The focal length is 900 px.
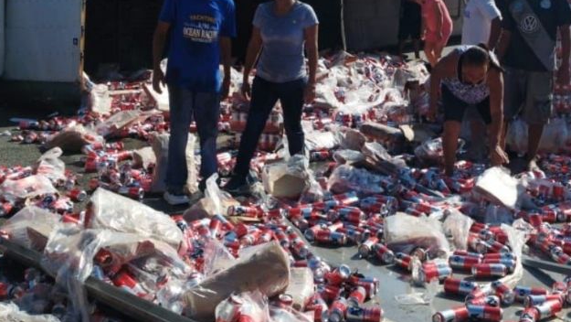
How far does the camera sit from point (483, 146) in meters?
8.83

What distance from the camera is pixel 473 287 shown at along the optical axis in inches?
210

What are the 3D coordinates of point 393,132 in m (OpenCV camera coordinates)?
(1.12, -0.30, 9.43)

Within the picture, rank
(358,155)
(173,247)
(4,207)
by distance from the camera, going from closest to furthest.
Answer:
(173,247), (4,207), (358,155)

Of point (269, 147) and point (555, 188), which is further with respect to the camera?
point (269, 147)

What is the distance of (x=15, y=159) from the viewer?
897 cm

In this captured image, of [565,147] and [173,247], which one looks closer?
[173,247]

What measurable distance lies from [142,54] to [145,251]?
34.0ft

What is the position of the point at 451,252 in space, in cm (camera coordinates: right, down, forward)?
(111, 61, 607)

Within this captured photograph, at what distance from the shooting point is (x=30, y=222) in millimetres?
5783

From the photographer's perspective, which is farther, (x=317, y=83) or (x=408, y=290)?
(x=317, y=83)

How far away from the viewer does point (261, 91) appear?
301 inches

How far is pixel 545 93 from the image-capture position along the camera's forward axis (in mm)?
8649

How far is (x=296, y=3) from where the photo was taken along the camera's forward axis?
7.49 metres

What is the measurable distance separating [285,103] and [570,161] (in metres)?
3.36

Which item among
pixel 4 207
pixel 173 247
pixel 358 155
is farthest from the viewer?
pixel 358 155

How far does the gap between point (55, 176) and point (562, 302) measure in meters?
4.59

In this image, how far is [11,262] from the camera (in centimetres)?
562

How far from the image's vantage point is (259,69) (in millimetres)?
7615

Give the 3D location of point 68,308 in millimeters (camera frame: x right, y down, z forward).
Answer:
(-1143, 776, 4769)

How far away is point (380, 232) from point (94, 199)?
6.88ft

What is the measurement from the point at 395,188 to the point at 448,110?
86 centimetres

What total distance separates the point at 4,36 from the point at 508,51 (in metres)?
6.51
